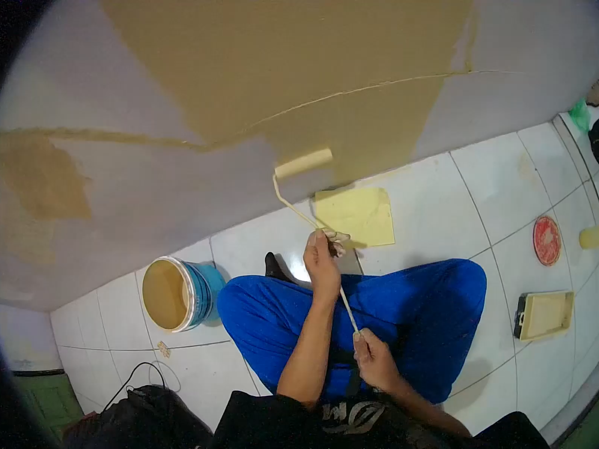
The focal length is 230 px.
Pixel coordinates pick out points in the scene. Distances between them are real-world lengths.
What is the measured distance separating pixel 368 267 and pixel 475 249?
0.334m

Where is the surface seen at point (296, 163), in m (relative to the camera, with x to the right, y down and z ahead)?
(-0.007, -0.116, 0.429)

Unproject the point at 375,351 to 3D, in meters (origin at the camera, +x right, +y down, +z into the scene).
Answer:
(0.124, 0.220, 0.333)

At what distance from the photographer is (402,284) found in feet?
1.521

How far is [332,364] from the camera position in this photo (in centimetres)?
41.6

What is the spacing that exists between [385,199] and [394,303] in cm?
28.9

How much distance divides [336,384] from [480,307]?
0.364 m

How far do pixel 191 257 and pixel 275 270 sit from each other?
31.8 cm

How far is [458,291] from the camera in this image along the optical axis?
40.6cm

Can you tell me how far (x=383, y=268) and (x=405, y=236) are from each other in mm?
105

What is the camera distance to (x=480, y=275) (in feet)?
1.309

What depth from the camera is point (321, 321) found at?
368mm

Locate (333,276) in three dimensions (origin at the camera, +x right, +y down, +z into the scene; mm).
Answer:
(57, 88, 378)

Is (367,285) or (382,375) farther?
(367,285)

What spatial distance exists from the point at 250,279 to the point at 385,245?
35.6cm

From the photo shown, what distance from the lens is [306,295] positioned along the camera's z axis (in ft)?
1.566

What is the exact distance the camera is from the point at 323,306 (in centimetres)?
37.2

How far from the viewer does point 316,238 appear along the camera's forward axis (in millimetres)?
410

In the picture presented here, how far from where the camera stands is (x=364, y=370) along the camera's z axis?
324 millimetres
